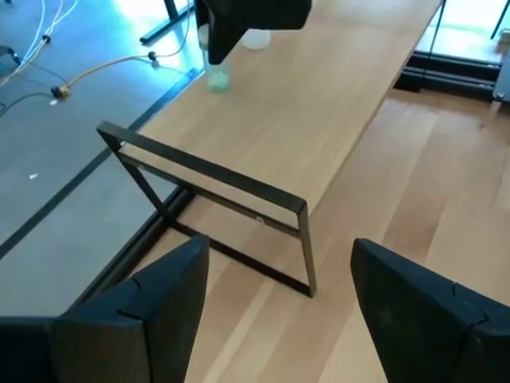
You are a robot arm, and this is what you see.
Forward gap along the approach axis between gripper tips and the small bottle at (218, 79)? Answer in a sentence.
The fingertips would draw even with the small bottle at (218, 79) after a forward move of 29.4 centimeters.

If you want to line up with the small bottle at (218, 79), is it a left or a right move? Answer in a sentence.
Horizontally, the small bottle at (218, 79) is offset from the gripper to the left.

